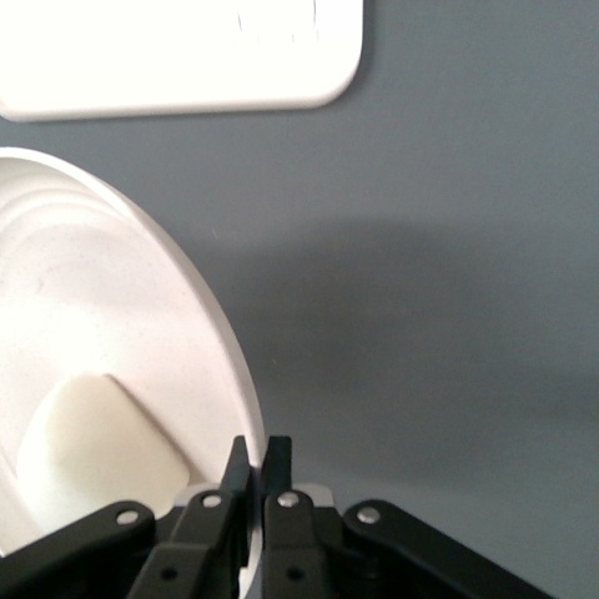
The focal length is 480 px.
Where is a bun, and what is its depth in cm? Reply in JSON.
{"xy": [94, 452], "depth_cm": 17.3}
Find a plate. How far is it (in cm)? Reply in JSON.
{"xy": [31, 337], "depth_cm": 20.6}
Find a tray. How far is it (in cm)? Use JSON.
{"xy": [157, 56], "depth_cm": 34.1}
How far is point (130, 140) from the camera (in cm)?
37.0
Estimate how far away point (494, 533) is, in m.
0.391
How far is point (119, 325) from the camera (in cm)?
18.2
